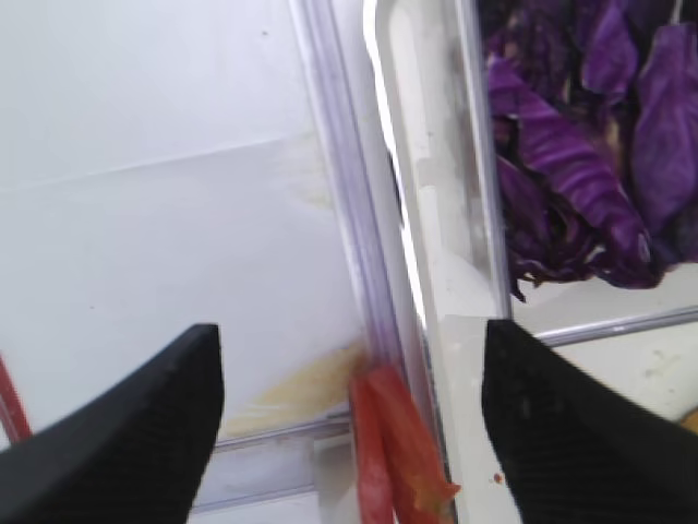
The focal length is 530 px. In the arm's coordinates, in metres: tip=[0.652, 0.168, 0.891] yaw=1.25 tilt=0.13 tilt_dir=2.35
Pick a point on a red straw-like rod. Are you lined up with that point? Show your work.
Red straw-like rod: at (13, 419)
Going straight down, the gripper lands at: (334, 241)
Error right in the picture ≈ -0.142 m
Error up in the picture ≈ -0.080 m
Picture right, in the arm's axes = (cos(yaw), sin(yaw)) = (cos(1.25), sin(1.25)) = (0.315, 0.949)
Picture up, in the arm's axes = (-sin(yaw), cos(yaw)) = (-0.949, 0.315)
Move = error right · picture right + error up · picture up = -0.142 · (0.315, 0.949) + (-0.080) · (-0.949, 0.315) = (0.031, -0.160) m
Goal = tip + move = (0.652, 0.168) + (0.031, -0.160) = (0.683, 0.008) m
Length of the move = √(0.031² + (-0.160)²) = 0.163 m
Lined up (within 0.02 m)? 0.163 ≥ 0.02, so no
